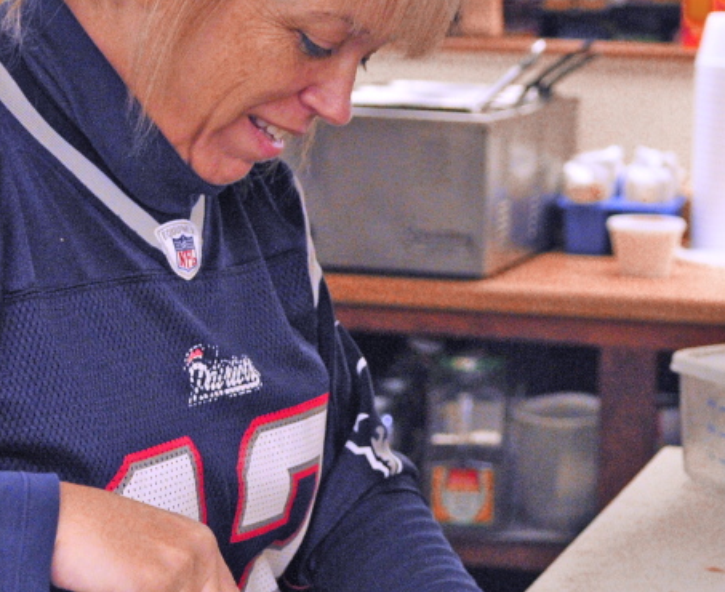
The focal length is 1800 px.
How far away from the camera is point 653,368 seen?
10.9 feet

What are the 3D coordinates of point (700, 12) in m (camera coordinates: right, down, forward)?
(0.78, -0.65, 4.13)

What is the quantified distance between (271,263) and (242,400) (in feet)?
0.61

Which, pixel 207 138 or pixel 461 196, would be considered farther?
pixel 461 196

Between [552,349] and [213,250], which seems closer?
[213,250]

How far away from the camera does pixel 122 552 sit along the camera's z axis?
3.93 feet

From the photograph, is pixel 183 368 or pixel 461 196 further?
pixel 461 196

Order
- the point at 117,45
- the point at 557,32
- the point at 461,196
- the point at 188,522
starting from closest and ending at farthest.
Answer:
1. the point at 188,522
2. the point at 117,45
3. the point at 461,196
4. the point at 557,32

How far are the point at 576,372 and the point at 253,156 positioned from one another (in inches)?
89.7

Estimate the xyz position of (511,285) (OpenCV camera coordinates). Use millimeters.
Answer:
(282, -20, 3401)

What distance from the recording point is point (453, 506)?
3.46m

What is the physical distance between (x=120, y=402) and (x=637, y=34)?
3.84 metres

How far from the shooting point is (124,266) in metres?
1.49

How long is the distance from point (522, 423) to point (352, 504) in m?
1.72

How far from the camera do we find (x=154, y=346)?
150 cm

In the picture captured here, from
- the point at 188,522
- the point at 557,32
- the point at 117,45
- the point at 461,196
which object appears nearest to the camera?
the point at 188,522

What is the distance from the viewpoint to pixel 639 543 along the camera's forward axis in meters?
2.28

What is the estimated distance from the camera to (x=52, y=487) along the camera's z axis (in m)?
1.21

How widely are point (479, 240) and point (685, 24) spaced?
3.56ft

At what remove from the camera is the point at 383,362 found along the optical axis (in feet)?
12.4

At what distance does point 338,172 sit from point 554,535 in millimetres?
814

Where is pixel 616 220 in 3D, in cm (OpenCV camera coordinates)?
(50, -15, 352)

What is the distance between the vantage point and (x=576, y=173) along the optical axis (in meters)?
3.71
